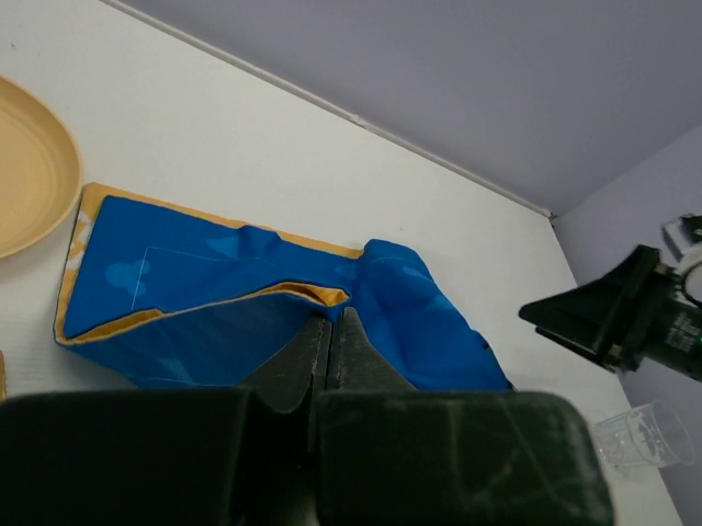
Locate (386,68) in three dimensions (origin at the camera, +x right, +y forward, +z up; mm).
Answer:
(48, 639, 300)

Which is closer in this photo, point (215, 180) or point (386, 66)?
point (215, 180)

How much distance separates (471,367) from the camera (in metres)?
0.38

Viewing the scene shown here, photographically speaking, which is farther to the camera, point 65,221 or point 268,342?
point 65,221

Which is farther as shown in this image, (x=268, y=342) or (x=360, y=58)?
(x=360, y=58)

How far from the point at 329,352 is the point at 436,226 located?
56.8 centimetres

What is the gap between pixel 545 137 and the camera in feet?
2.55

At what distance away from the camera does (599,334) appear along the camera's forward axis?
1.182ft

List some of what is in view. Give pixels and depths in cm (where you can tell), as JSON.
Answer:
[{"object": "clear glass", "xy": [642, 433]}, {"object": "placemat", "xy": [219, 263], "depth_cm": 39.9}]

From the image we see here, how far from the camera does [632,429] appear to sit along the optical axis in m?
0.57

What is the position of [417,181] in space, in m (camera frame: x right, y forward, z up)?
(0.102, 0.691, 0.142)

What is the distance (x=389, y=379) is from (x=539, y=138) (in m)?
0.81

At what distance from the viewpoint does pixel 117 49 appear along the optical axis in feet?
1.54

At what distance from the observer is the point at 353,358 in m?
0.10

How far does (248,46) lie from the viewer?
594 mm

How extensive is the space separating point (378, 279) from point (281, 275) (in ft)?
0.34

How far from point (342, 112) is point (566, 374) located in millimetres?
532

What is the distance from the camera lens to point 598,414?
63.9cm
